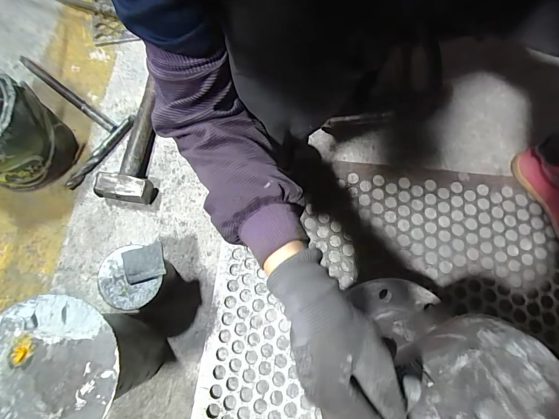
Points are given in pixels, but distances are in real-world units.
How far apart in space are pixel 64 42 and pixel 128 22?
0.576m

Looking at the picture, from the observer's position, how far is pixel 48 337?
1.143 ft

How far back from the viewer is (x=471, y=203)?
0.597 meters

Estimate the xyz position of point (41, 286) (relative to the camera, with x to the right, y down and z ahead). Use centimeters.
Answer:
(-38.7, 12.5, 55.1)

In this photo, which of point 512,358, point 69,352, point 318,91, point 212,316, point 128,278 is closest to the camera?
point 318,91

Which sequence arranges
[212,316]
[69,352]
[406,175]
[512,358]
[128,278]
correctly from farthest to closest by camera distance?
[406,175], [212,316], [128,278], [69,352], [512,358]

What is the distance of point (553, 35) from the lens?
1.222ft

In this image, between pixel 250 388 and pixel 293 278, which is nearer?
pixel 293 278

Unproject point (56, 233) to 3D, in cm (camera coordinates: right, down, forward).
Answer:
(-38.2, 4.1, 58.0)

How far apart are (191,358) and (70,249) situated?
0.895 feet

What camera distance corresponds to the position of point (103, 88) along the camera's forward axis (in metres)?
0.655

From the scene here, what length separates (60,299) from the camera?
14.16 inches

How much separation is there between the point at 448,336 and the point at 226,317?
34.2 cm

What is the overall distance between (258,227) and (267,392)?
13.97 inches

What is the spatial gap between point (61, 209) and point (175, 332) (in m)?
0.290

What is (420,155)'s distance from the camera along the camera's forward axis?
627mm

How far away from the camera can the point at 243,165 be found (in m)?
0.302

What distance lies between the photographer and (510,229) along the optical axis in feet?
1.920

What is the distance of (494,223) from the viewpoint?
0.588 meters

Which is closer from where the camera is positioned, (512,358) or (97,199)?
(512,358)

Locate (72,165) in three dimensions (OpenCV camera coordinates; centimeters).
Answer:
(-36.4, -7.7, 59.6)

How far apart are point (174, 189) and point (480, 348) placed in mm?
506

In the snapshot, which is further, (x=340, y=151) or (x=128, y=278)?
(x=340, y=151)
